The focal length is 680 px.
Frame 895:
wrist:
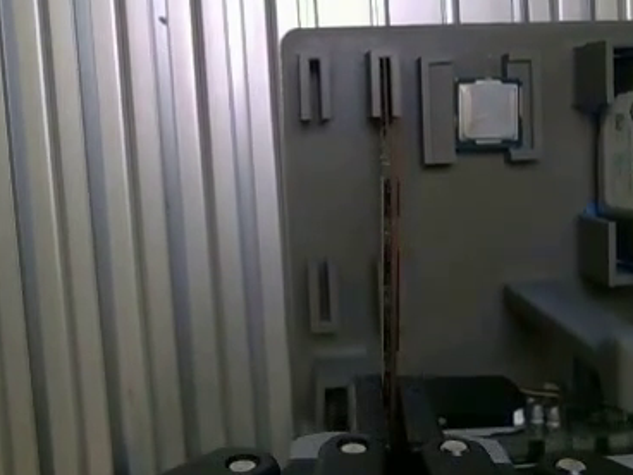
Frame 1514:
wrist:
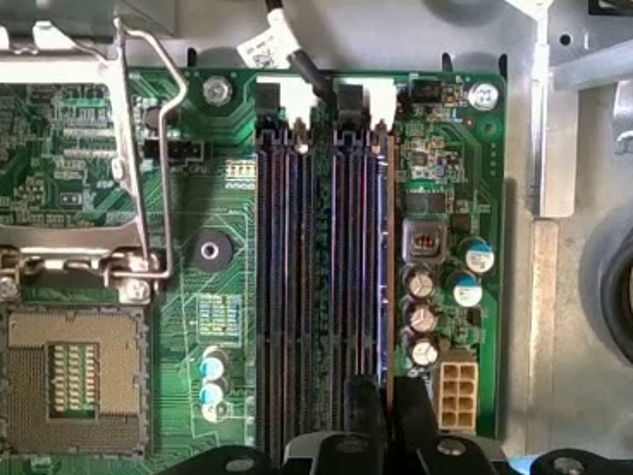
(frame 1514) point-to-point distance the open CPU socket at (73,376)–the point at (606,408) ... 6.2 inches.
